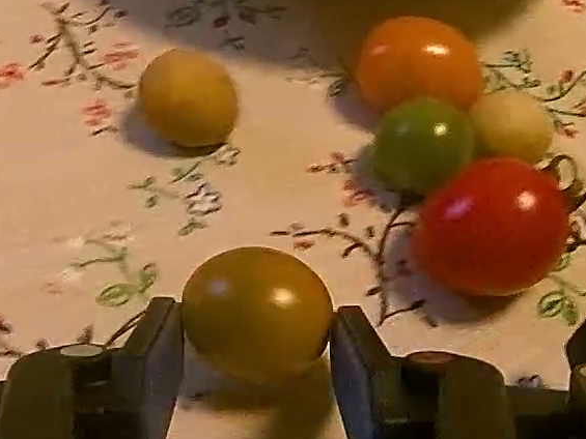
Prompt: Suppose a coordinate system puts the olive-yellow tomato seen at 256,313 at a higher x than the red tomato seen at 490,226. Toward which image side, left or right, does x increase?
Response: left

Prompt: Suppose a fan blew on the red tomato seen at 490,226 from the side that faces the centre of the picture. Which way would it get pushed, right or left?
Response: right

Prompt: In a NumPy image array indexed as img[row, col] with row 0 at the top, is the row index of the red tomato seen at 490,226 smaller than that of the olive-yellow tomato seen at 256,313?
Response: yes

